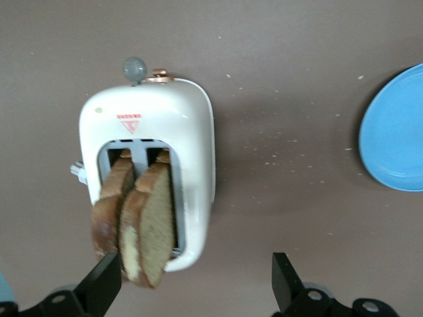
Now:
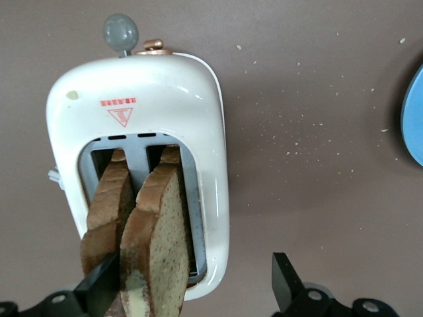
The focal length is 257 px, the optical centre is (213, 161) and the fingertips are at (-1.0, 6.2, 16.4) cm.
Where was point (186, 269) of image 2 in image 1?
[170, 244]
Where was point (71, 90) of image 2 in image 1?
[98, 107]
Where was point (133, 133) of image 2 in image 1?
[138, 138]
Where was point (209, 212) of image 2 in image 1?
[189, 200]
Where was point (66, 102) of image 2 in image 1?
[93, 114]
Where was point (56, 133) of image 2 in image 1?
[85, 135]
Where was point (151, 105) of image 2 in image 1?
[151, 120]
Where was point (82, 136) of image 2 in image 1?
[103, 138]
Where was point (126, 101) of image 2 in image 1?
[134, 116]
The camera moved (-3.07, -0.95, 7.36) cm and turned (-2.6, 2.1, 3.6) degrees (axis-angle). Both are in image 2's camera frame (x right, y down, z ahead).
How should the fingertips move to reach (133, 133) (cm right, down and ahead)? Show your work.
Match in image 1: (138, 138)
Lens distortion: small
Corrected for the turn = (138, 138) rotated by (2.6, -2.1, -3.6) degrees = (126, 131)
Disparity in x = 126 - 133 = -7 px, too small to triangulate
Estimated depth: about 18.1 cm
Right of the camera = (x - centre x) * depth / focal length = (133 - 213) * 18.1 / 257 = -5.6 cm
Down from the camera = (y - centre y) * depth / focal length = (133 - 161) * 18.1 / 257 = -2.0 cm
From the fingertips = (right, down, depth) - fingertips = (-5.6, -2.0, 18.1) - (-1.0, 6.2, 16.4) = (-4.6, -8.2, 1.7) cm
Between the fingers? no
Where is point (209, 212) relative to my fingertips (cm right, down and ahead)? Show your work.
Match in image 1: (189, 200)
Lens distortion: small
Corrected for the turn = (189, 200) rotated by (2.6, -2.1, -3.6) degrees = (182, 190)
Disparity in x = 182 - 209 = -27 px
Pixels from centre = 182 - 213 = -31 px
Depth = (focal length * move right - pixels from centre * move ahead) / disparity = (257 * (-3.07) - (-31) * 7.36) / (-27) = (-788.99 - (-228.16)) / (-27) = -560.83 / (-27) = 20.8 cm
Right of the camera = (x - centre x) * depth / focal length = (209 - 213) * 20.8 / 257 = -0.3 cm
Down from the camera = (y - centre y) * depth / focal length = (212 - 161) * 20.8 / 257 = 4.1 cm
From the fingertips = (right, down, depth) - fingertips = (-0.3, 4.1, 20.8) - (-1.0, 6.2, 16.4) = (0.7, -2.1, 4.4) cm
Between the fingers? no
